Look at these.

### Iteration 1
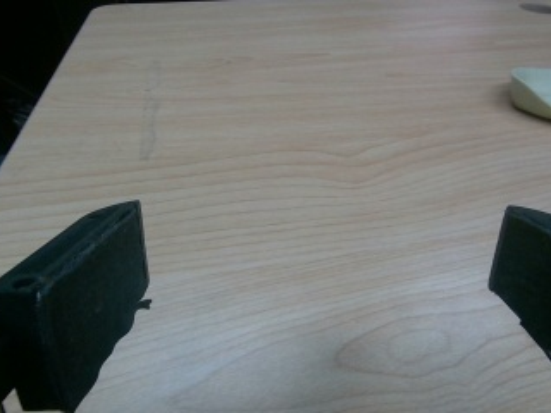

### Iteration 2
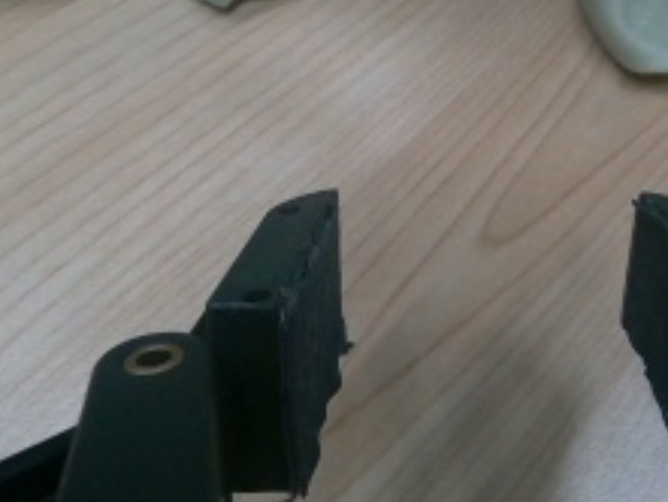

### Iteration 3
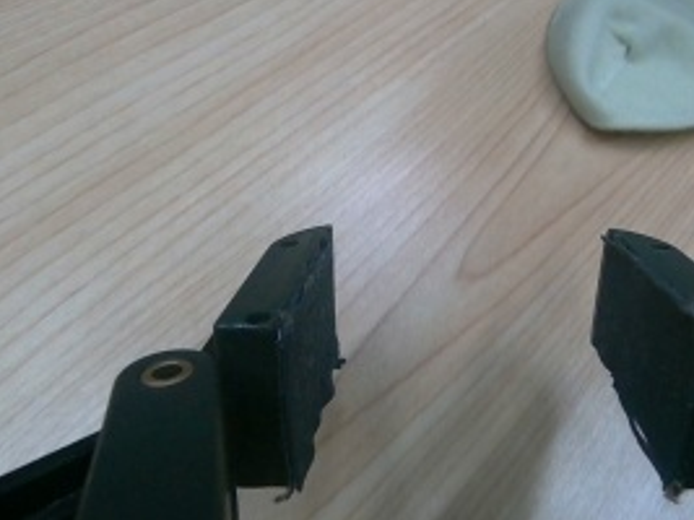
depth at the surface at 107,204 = 5.4 inches
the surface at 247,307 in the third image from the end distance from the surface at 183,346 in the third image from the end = 1.1 inches
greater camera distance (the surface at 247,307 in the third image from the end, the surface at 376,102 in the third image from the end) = The surface at 376,102 in the third image from the end
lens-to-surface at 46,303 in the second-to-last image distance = 5.1 inches
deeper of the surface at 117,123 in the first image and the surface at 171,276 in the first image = The surface at 117,123 in the first image
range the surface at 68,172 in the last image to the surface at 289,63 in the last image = 2.5 inches
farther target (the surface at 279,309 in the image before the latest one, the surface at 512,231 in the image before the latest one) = The surface at 512,231 in the image before the latest one
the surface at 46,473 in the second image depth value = 2.7 inches
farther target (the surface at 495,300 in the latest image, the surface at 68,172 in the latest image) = The surface at 68,172 in the latest image
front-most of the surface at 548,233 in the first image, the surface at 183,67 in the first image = The surface at 548,233 in the first image
